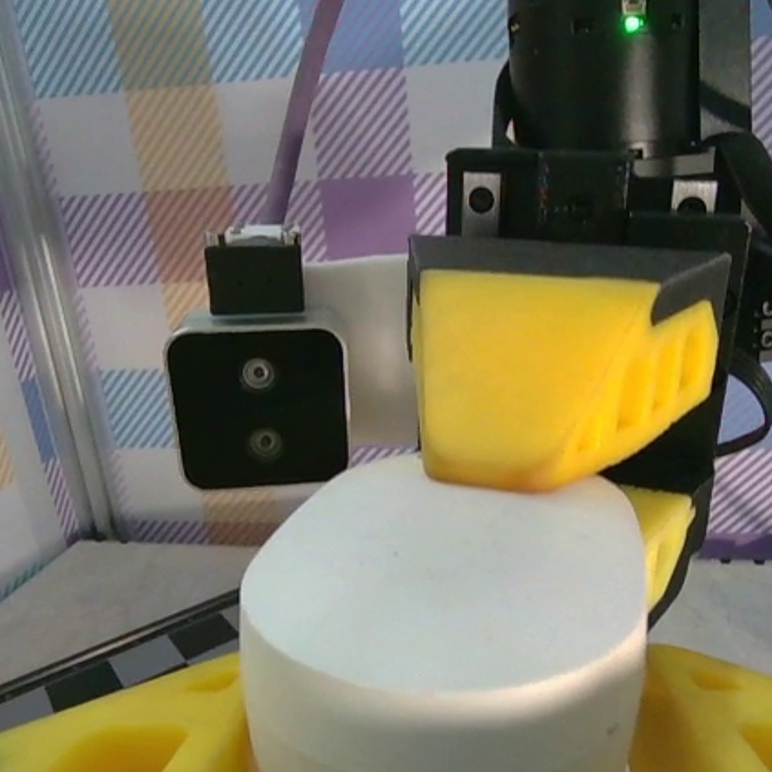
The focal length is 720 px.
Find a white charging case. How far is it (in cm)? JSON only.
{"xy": [442, 645], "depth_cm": 6.1}
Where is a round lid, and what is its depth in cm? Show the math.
Position in the image: (406, 581)
Opposite edges: (247, 574), (645, 574)
Size in the image = 645 - 247 = 398 px
Physical size ~ 4.0 cm
Distance = focal length * physical size / size in the image = 720 * 4.0 / 398 = 7.2 cm
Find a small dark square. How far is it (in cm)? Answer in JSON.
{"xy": [97, 681], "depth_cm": 46.2}
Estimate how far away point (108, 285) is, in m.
0.720
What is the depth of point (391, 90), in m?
0.621
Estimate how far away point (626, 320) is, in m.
0.089
